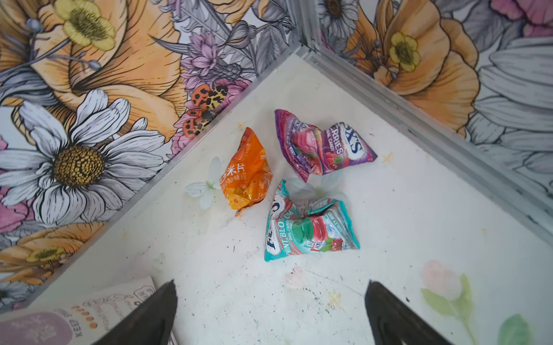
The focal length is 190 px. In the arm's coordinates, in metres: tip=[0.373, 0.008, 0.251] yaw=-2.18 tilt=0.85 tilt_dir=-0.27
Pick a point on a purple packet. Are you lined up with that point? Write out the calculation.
Purple packet: pixel (317, 151)
Where the gripper would land if lowered straight down: (321, 263)
Error right in the picture ≈ 0.014 m (as if seen from straight overhead; perspective puts the point's pixel left of the landing spot)
Error up in the picture ≈ 0.155 m
Picture right, in the arm's axes = (cos(yaw), sin(yaw)) = (cos(-2.18), sin(-2.18)) = (-0.572, -0.820)
Picture up, in the arm's axes = (-sin(yaw), cos(yaw)) = (0.820, -0.572)
Move = error right * picture right + error up * picture up = 0.014 * (-0.572, -0.820) + 0.155 * (0.820, -0.572) = (0.119, -0.100) m
Target = tip + move = (0.373, 0.008) + (0.119, -0.100) = (0.492, -0.092) m
Distance to move = sqrt(0.119^2 + (-0.100)^2) = 0.155 m
Lined up (within 0.02 m)? 0.155 >= 0.02, so no
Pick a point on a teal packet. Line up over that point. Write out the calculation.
Teal packet: pixel (308, 225)
Where the gripper would land if lowered straight down: (321, 263)
Error right in the picture ≈ -0.006 m
Error up in the picture ≈ 0.049 m
Picture right, in the arm's axes = (cos(yaw), sin(yaw)) = (cos(-2.18), sin(-2.18)) = (-0.572, -0.820)
Picture up, in the arm's axes = (-sin(yaw), cos(yaw)) = (0.820, -0.572)
Move = error right * picture right + error up * picture up = -0.006 * (-0.572, -0.820) + 0.049 * (0.820, -0.572) = (0.044, -0.023) m
Target = tip + move = (0.373, 0.008) + (0.044, -0.023) = (0.417, -0.015) m
Distance to move = sqrt(0.044^2 + (-0.023)^2) = 0.050 m
Lined up already (within 0.02 m)? 0.050 >= 0.02, so no
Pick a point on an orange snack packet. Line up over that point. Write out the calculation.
Orange snack packet: pixel (246, 177)
Where the gripper would land if lowered straight down: (321, 263)
Error right in the picture ≈ -0.109 m
Error up in the picture ≈ 0.131 m
Picture right, in the arm's axes = (cos(yaw), sin(yaw)) = (cos(-2.18), sin(-2.18)) = (-0.572, -0.820)
Picture up, in the arm's axes = (-sin(yaw), cos(yaw)) = (0.820, -0.572)
Move = error right * picture right + error up * picture up = -0.109 * (-0.572, -0.820) + 0.131 * (0.820, -0.572) = (0.170, 0.014) m
Target = tip + move = (0.373, 0.008) + (0.170, 0.014) = (0.543, 0.022) m
Distance to move = sqrt(0.170^2 + 0.014^2) = 0.171 m
Lined up already (within 0.02 m)? 0.171 >= 0.02, so no
